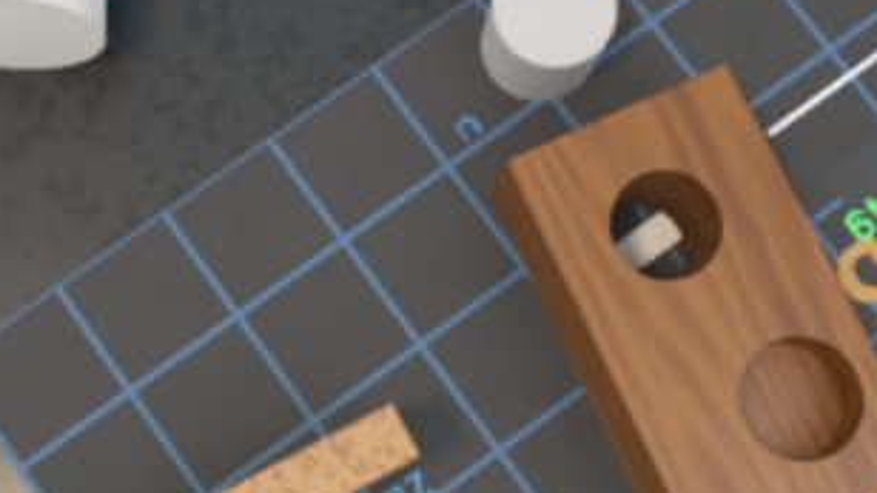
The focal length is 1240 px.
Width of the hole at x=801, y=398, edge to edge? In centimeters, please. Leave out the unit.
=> 3.3
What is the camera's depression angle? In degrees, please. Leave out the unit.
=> 77
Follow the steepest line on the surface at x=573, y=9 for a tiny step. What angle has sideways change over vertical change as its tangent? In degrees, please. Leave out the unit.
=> 90
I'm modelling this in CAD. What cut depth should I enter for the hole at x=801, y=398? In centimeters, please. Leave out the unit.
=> 1.5
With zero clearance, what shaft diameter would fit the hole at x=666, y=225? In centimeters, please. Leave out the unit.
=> 3.1
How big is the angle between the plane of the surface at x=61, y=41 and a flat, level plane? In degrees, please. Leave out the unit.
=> 90
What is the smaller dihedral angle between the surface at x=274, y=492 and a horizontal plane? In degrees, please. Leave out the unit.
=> 0
